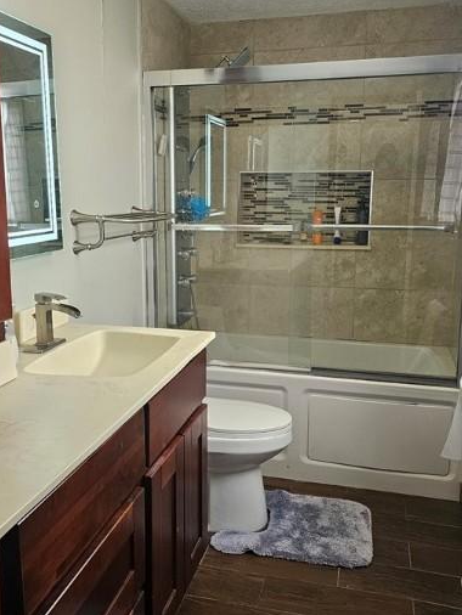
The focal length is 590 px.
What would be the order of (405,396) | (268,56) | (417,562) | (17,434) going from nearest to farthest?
(17,434)
(417,562)
(405,396)
(268,56)

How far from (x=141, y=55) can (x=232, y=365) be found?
164 centimetres

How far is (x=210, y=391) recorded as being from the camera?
3056 mm

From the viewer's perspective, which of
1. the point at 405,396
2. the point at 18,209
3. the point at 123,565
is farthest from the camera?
the point at 405,396

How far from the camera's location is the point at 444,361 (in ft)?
9.64

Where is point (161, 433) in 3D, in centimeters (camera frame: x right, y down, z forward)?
(-20, 35, 164)

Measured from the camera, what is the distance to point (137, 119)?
287 cm

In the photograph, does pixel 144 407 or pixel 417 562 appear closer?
pixel 144 407

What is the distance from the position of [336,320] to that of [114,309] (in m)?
1.31

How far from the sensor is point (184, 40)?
347cm

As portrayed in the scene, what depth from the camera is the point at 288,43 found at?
3.44 meters

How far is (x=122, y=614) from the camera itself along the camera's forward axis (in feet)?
4.66

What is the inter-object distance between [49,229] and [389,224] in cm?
198

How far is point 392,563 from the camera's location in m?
2.30

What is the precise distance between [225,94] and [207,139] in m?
0.27

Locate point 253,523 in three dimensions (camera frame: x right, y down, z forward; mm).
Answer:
(89, 884, 2457)

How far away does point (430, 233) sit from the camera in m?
3.15

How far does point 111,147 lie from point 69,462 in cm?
181

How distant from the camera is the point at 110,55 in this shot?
2510 mm

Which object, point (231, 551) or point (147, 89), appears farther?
point (147, 89)

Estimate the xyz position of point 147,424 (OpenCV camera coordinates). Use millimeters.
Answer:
(-218, 305, 1531)

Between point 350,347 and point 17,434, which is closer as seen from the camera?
point 17,434

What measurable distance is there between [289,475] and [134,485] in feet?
5.42
